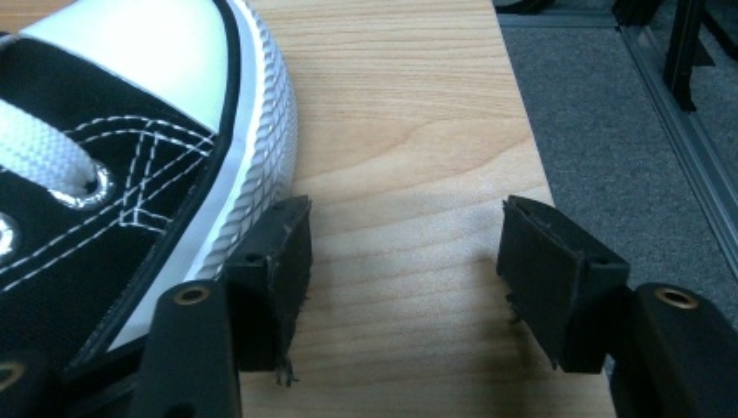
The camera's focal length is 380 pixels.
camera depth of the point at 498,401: 0.094 m
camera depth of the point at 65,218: 0.072 m
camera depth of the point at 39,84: 0.082 m
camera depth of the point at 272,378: 0.097 m
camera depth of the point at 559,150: 0.812 m
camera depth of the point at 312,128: 0.138 m
